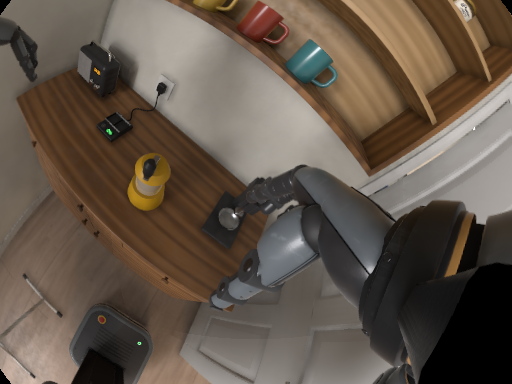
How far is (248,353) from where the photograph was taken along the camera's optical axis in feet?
1.825

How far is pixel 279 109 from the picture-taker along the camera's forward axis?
1.803 feet

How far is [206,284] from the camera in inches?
19.68

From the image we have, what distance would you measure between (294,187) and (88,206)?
0.552 m

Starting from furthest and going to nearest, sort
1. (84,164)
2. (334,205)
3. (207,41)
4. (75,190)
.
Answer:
(207,41)
(84,164)
(75,190)
(334,205)

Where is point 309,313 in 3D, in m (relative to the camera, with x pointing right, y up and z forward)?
(0.178, -0.404, 0.515)

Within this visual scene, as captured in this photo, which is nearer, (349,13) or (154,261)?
(349,13)

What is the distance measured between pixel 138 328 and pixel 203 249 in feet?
2.423

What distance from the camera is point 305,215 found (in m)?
0.087

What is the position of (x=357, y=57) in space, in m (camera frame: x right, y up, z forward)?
(0.271, 0.359, 0.358)

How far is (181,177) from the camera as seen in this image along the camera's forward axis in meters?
0.619

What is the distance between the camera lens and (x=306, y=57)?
31.1 centimetres

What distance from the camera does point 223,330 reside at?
2.559 ft

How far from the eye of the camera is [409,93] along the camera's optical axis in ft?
0.977

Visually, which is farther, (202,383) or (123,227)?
(202,383)

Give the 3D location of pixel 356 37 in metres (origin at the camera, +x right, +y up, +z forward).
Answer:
(0.263, 0.404, 0.321)

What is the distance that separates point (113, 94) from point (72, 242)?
39.22 inches

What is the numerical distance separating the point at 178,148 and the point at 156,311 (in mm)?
1086

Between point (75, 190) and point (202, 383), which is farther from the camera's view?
point (202, 383)

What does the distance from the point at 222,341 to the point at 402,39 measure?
1355 mm

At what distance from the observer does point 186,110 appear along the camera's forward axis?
646 millimetres

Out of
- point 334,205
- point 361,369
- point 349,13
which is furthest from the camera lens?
point 361,369

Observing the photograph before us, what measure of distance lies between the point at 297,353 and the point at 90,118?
3.490 feet
